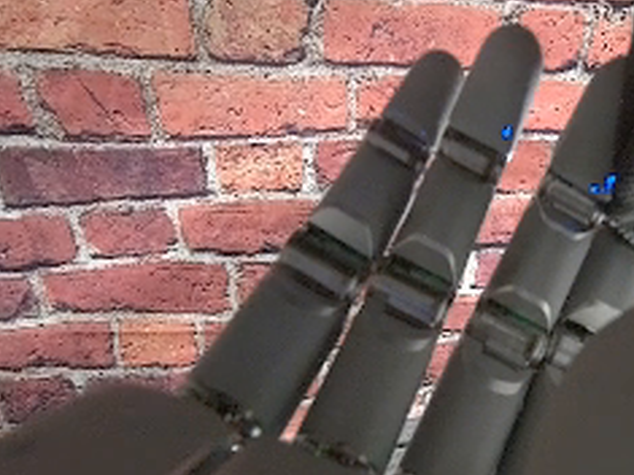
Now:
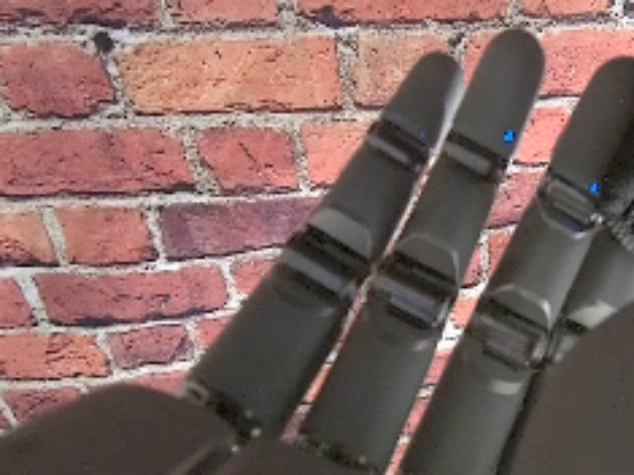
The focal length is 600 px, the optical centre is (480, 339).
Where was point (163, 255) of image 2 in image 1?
[0, 201]
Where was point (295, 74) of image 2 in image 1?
[144, 19]
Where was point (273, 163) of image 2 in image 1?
[123, 110]
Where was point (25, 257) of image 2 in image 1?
out of view
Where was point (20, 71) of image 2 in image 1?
out of view
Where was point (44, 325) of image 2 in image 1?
out of view
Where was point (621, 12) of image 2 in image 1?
out of view
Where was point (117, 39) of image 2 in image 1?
out of view
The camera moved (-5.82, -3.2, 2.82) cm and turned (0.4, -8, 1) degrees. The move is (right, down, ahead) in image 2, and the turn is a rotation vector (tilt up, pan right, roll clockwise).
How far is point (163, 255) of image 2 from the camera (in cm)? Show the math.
Match in image 1: (0, 201)
Lens distortion: small, but non-square pixels can throw off triangulation
Depth ≈ 62.0 cm
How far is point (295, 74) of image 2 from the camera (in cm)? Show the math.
Match in image 1: (144, 19)
Lens distortion: small, but non-square pixels can throw off triangulation
Depth ≈ 53.9 cm
